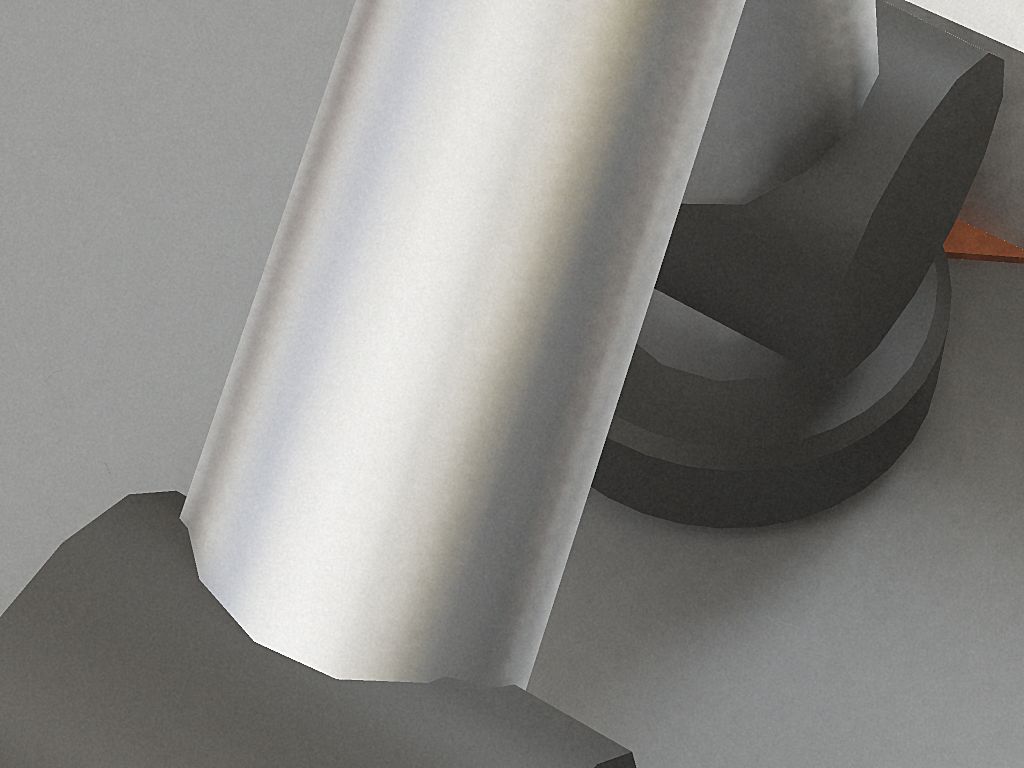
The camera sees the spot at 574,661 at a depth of 83.5cm.
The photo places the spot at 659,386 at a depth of 83.3cm.
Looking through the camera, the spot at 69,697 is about 54.0cm away.
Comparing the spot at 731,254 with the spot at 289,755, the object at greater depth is the spot at 731,254.
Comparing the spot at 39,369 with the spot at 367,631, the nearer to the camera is the spot at 367,631.
